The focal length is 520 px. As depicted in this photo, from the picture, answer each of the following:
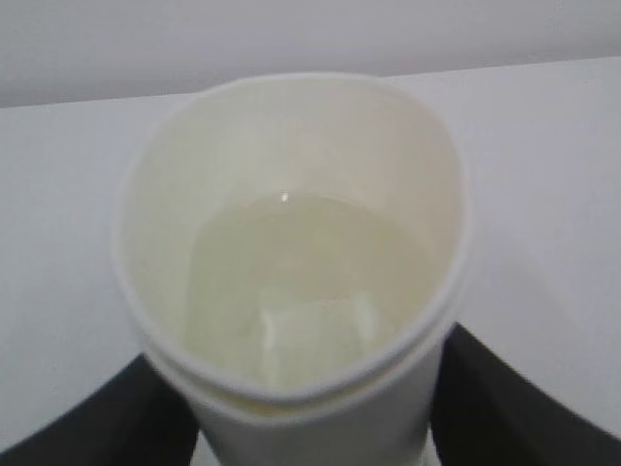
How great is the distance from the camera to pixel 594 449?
0.070m

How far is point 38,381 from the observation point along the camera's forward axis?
0.547ft

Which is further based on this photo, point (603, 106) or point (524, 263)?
point (603, 106)

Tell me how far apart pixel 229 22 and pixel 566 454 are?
343 mm

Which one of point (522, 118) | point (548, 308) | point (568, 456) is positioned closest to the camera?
point (568, 456)

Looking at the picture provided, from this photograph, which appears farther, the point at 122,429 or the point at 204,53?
the point at 204,53

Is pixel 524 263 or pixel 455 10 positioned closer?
pixel 524 263

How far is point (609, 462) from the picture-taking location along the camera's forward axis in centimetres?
6.6

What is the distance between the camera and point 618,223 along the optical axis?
0.229 m

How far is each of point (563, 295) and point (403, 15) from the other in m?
0.243

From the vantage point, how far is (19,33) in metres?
0.342

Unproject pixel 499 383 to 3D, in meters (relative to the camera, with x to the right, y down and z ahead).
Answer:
(0.032, 0.025, 0.088)

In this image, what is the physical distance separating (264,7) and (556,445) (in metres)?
0.336

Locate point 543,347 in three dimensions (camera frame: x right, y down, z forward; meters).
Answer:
(0.077, 0.038, 0.176)

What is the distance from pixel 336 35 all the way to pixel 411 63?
60 mm

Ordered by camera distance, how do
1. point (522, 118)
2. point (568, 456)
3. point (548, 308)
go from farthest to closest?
1. point (522, 118)
2. point (548, 308)
3. point (568, 456)

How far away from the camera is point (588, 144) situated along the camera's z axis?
27.8 centimetres

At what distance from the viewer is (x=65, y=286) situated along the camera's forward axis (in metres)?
0.197

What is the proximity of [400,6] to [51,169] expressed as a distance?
0.247 m

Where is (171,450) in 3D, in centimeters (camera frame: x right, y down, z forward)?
(-2.6, 4.1, 9.9)

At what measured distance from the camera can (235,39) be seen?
36.1 centimetres

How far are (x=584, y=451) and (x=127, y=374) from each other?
7.2 cm

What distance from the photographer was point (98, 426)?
0.078 m
